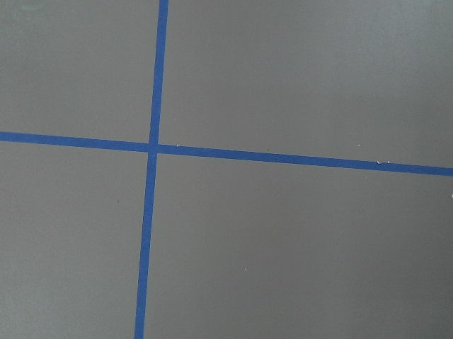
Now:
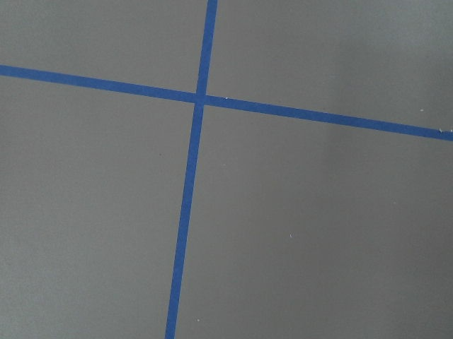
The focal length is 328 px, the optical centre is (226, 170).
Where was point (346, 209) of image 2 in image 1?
[296, 241]
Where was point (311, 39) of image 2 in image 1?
[251, 88]
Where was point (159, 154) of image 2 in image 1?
[117, 201]
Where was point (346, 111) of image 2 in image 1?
[289, 151]
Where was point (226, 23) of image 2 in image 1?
[173, 79]
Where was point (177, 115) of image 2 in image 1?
[132, 164]
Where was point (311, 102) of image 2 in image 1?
[256, 145]
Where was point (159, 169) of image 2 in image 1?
[118, 215]
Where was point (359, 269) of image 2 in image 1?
[314, 297]
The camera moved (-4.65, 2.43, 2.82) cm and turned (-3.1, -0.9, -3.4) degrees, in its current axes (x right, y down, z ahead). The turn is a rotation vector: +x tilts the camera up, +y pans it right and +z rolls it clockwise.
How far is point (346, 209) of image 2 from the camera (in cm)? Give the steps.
Match in image 1: (296, 241)
Lens distortion: small
With the camera's turn undone = (296, 241) rotated by (3.1, 0.9, 3.4) degrees = (297, 227)
Disparity in x = 297 - 346 = -49 px
Pixels from centre = 297 - 226 = 71 px
Depth = (focal length × move right - pixels from centre × move ahead) / disparity = (328 × (-4.65) - 71 × 2.82) / (-49) = (-1525.2 - 200.22) / (-49) = -1725.42 / (-49) = 35.2 cm
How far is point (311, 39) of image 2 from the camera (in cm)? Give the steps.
Match in image 1: (251, 88)
Lens distortion: small
With the camera's turn undone = (251, 88) rotated by (3.1, 0.9, 3.4) degrees = (262, 71)
Disparity in x = 262 - 311 = -49 px
Pixels from centre = 262 - 226 = 36 px
Depth = (focal length × move right - pixels from centre × move ahead) / disparity = (328 × (-4.65) - 36 × 2.82) / (-49) = (-1525.2 - 101.52) / (-49) = -1626.72 / (-49) = 33.2 cm
